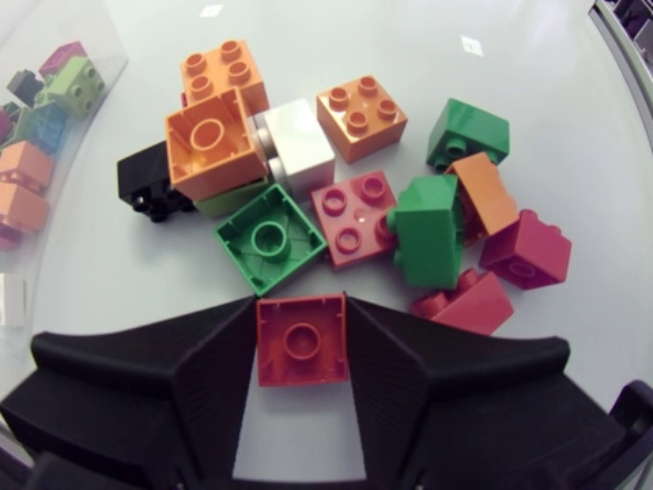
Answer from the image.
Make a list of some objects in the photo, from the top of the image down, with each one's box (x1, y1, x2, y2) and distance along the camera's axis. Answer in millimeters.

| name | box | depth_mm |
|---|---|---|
| orange toy brick | [181, 39, 269, 114] | 111 |
| green toy brick | [35, 56, 105, 120] | 142 |
| orange toy brick | [317, 76, 407, 163] | 129 |
| orange toy brick | [165, 88, 268, 201] | 101 |
| green toy brick | [427, 98, 510, 172] | 111 |
| black toy brick | [117, 142, 196, 222] | 114 |
| orange toy brick | [445, 152, 518, 246] | 101 |
| green toy brick | [386, 174, 463, 290] | 93 |
| green toy brick | [193, 177, 269, 218] | 122 |
| green toy brick | [215, 184, 326, 295] | 119 |

